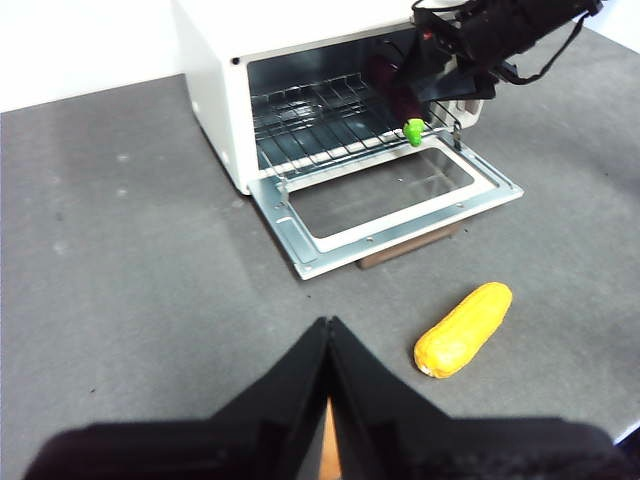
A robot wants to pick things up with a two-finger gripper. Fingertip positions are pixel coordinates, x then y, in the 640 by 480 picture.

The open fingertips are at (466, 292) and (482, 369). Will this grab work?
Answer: Yes

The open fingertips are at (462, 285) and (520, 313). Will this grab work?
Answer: No

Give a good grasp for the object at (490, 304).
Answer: [[439, 314], [490, 356]]

